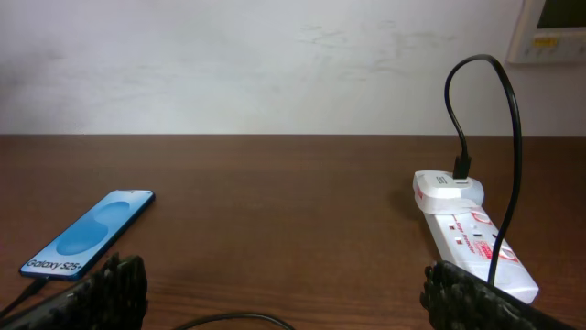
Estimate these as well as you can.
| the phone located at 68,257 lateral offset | Left 25.2 cm. |
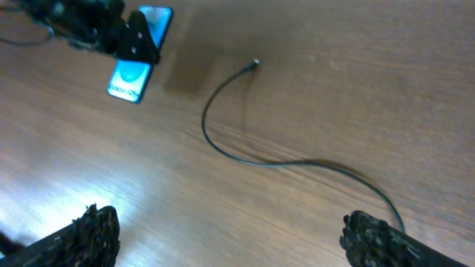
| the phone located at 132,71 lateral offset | Left 16.3 cm. |
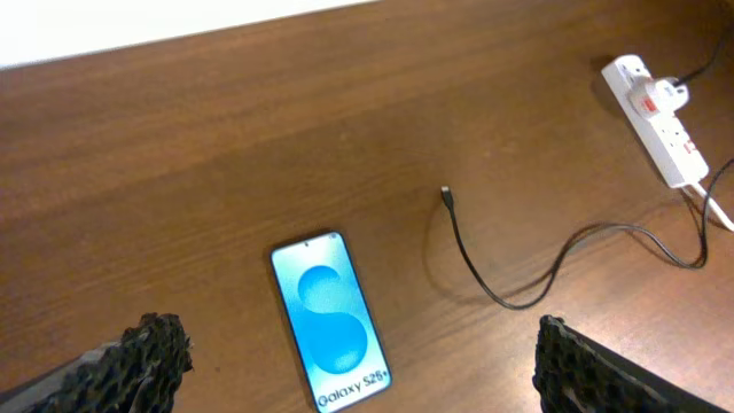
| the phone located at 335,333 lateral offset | Left 3.0 cm. |
